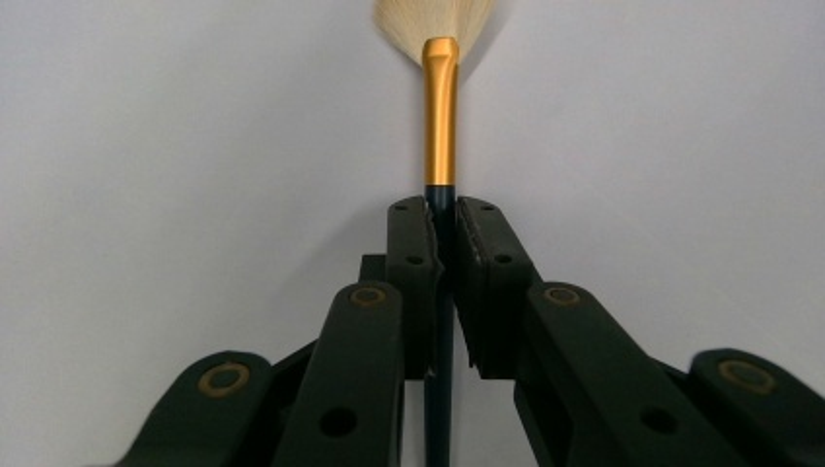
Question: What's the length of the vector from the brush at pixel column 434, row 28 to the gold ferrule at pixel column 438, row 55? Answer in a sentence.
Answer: Measured point to point, the brush at pixel column 434, row 28 and the gold ferrule at pixel column 438, row 55 are 0.007 m apart.

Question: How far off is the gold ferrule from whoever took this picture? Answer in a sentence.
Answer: The distance between the lens and the gold ferrule is 0.094 m.

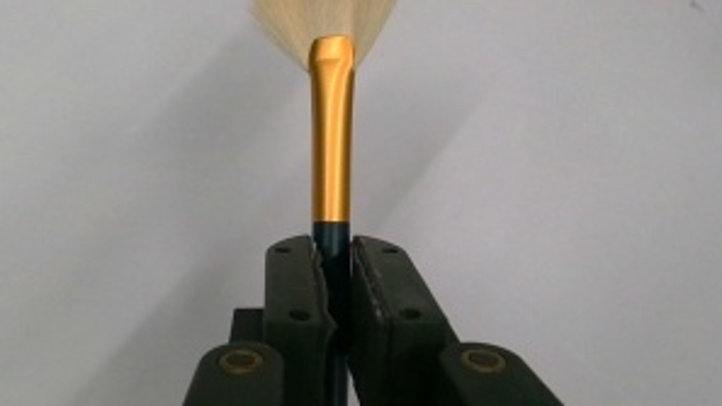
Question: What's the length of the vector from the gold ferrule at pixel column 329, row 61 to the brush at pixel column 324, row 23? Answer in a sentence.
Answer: Measured point to point, the gold ferrule at pixel column 329, row 61 and the brush at pixel column 324, row 23 are 0.007 m apart.

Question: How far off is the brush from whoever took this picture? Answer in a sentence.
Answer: The distance between the lens and the brush is 0.090 m.

